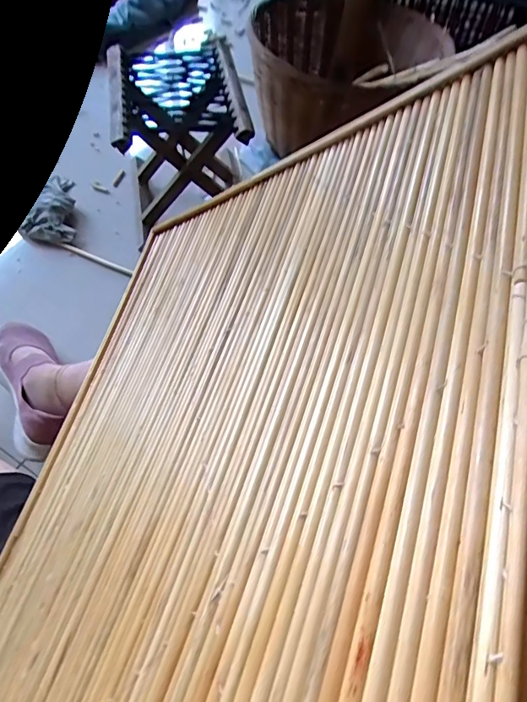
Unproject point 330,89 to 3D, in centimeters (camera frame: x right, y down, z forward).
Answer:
(12.0, -46.9, 84.8)

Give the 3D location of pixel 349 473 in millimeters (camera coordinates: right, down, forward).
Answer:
(35, 50, 194)

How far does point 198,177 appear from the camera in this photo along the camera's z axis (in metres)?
0.91

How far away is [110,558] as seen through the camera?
29.6 centimetres

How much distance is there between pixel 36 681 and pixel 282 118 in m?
0.96

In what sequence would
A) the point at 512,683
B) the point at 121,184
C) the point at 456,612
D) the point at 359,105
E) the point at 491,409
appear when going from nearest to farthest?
the point at 512,683 → the point at 456,612 → the point at 491,409 → the point at 359,105 → the point at 121,184

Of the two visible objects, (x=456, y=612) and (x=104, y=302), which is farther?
(x=104, y=302)

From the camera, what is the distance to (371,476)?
0.19 meters

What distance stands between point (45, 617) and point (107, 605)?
0.08 m

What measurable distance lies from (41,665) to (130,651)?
9.8 centimetres

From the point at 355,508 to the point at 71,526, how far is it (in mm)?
268

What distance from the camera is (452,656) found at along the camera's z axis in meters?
0.13

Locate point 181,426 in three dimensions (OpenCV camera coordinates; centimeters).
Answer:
(-5.7, 5.2, 32.6)

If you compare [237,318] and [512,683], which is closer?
[512,683]

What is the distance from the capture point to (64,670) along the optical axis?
265mm

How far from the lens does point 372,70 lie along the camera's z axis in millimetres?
808

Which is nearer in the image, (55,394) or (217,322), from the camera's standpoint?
(217,322)

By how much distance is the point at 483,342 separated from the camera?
185 mm

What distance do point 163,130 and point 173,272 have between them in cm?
57.0

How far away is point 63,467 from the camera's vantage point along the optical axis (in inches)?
17.29

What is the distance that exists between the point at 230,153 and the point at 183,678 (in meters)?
1.06

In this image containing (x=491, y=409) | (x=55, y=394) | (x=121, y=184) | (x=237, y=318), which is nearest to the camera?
(x=491, y=409)

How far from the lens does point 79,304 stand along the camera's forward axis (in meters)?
0.92
